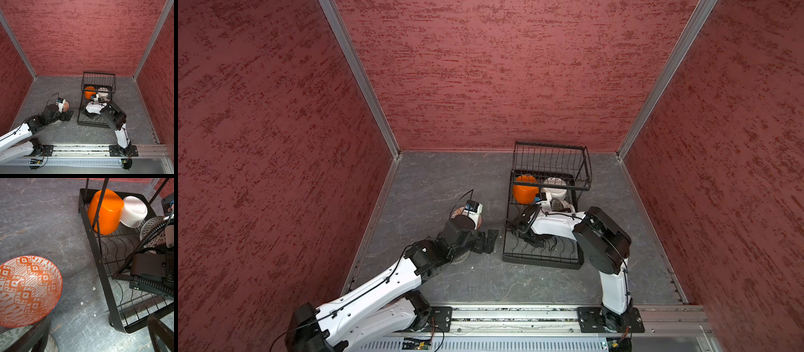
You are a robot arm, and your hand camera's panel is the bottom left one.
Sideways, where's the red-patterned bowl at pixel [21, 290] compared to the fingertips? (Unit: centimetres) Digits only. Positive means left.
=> 16.1
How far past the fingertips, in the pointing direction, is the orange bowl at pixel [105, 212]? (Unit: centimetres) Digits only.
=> 24.2
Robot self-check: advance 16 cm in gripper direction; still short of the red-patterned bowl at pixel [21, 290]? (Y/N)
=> N.
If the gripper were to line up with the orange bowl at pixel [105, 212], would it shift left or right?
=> right
